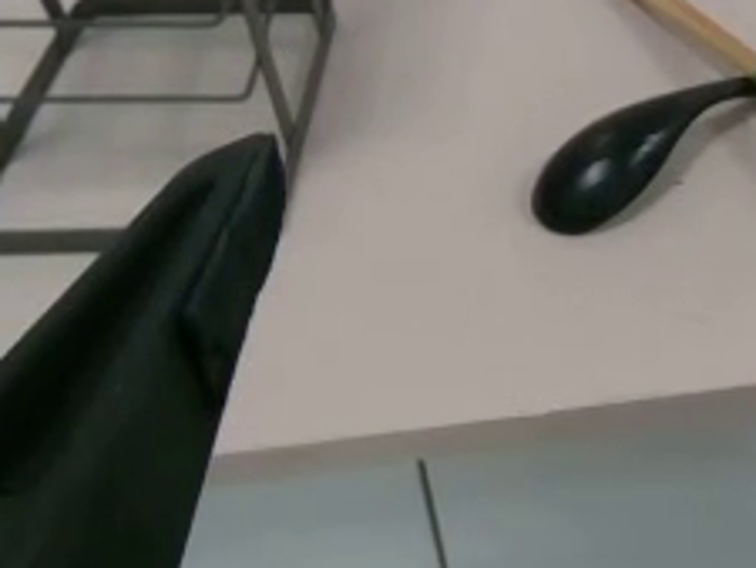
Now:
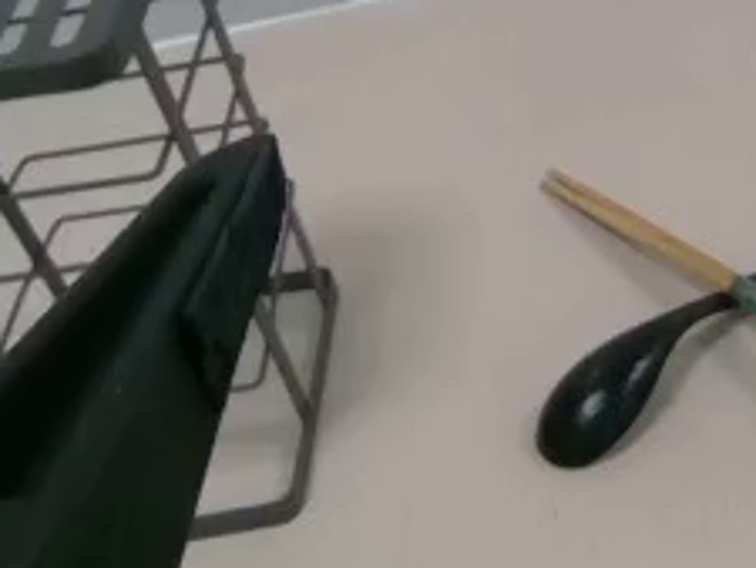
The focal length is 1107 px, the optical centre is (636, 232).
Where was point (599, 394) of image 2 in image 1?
[604, 163]
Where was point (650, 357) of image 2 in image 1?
[662, 133]
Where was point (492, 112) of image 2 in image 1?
out of view
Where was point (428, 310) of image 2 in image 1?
[430, 53]
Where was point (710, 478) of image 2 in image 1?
[708, 265]
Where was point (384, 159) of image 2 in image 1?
out of view
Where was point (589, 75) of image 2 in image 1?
out of view
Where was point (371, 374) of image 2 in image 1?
[363, 109]
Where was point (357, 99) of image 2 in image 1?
out of view
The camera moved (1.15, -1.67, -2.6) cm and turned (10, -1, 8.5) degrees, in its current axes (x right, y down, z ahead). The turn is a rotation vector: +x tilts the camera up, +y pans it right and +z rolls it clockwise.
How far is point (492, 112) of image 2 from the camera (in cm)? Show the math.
Same point in image 1: out of view, so can't triangulate
Depth by eye ≈ 67.9 cm
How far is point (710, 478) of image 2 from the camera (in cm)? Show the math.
Same point in image 1: (708, 265)
Lens distortion: small
Corrected for the turn = (708, 265) rotated by (-10, 1, -8.5) degrees = (748, 448)
Parallax in x = 748 − 710 = 38 px
Pixels from centre = 748 − 636 = 112 px
Depth = (focal length × move right − pixels from centre × move ahead) / parallax = (1107 × 1.15 − 112 × (-2.6)) / 38 = (1273.05 − (-291.2)) / 38 = 1564.25 / 38 = 41.2 cm
